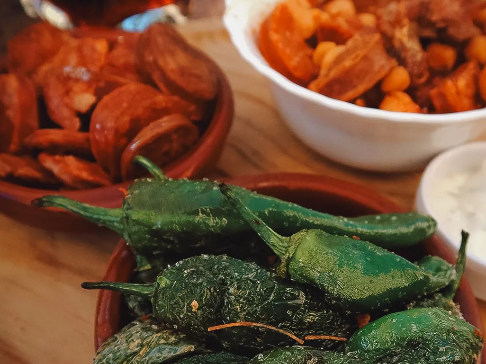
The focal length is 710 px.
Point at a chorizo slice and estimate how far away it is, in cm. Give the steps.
Location: (127, 120)
Edge pixels: (92, 151), (160, 92)
Span in the image = sqrt((160 - 92)^2 + (151 - 92)^2) = 90 px
Actual span ≈ 3.5 cm
Depth = focal length * actual span / span in the image = 710 * 3.5 / 90 = 27.6 cm
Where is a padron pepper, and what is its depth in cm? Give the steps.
Location: (220, 224)
Edge pixels: (34, 201), (435, 230)
Span in the image = sqrt((435 - 34)^2 + (230 - 201)^2) = 402 px
Actual span ≈ 13.5 cm
Depth = focal length * actual span / span in the image = 710 * 13.5 / 402 = 23.8 cm
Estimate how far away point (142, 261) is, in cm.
24.4
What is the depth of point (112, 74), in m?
0.302
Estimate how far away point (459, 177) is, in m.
0.310
